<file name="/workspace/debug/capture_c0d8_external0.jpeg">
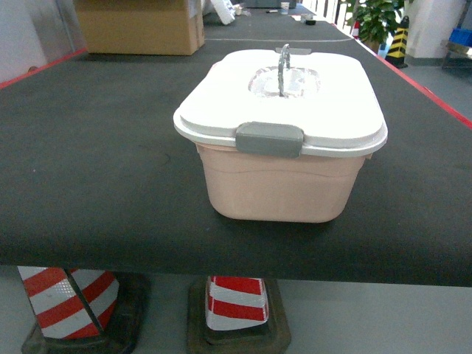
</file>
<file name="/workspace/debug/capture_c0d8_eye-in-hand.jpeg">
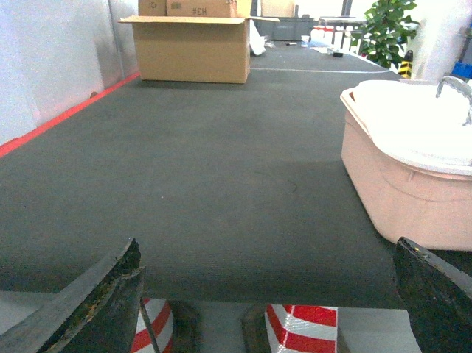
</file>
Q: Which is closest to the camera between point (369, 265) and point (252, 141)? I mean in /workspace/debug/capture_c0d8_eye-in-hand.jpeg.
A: point (369, 265)
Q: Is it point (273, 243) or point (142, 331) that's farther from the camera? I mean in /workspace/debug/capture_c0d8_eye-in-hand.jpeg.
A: point (142, 331)
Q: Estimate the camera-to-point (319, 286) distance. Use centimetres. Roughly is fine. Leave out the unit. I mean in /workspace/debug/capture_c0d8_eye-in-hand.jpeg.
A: 39
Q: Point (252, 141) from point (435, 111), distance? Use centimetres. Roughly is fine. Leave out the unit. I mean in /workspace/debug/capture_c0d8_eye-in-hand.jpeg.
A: 40
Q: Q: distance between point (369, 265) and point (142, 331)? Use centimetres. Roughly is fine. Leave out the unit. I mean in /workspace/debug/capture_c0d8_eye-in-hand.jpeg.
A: 70
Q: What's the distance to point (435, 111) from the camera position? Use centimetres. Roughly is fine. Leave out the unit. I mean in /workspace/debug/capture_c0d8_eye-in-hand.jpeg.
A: 43
